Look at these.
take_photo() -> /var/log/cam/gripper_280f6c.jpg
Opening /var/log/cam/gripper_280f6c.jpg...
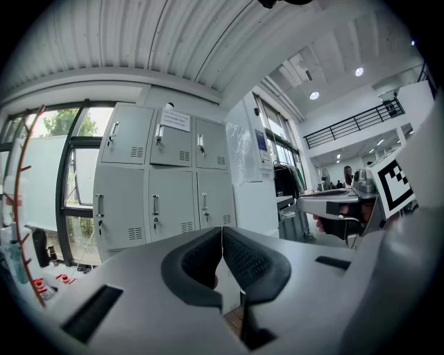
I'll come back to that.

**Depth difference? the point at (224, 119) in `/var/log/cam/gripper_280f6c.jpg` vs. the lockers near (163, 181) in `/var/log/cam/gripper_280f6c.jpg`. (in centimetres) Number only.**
109.9

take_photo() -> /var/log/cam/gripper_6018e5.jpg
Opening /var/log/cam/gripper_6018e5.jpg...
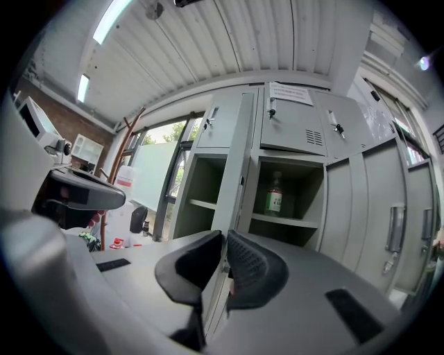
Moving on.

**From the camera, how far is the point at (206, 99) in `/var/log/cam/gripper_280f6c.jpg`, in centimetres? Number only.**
155.2

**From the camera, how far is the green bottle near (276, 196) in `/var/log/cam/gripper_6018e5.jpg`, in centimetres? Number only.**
41.4

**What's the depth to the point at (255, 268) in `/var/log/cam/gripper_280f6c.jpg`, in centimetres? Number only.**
6.1

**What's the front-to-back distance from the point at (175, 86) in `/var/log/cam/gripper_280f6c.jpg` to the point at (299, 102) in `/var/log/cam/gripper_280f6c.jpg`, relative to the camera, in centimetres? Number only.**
275.2

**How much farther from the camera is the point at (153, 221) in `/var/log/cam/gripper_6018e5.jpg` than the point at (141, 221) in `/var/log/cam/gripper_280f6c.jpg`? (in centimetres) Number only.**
107.8

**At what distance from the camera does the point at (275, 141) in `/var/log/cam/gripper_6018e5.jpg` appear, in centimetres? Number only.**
34.1

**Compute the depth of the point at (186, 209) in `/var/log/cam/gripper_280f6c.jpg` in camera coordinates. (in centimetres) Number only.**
61.0

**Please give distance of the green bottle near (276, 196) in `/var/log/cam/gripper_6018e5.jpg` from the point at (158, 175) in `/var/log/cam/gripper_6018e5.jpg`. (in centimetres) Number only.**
194.1

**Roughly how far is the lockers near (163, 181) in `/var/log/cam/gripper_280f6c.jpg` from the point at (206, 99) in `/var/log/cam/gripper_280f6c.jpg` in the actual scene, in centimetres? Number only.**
166.4

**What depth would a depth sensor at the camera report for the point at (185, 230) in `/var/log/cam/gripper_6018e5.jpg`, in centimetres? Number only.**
47.2

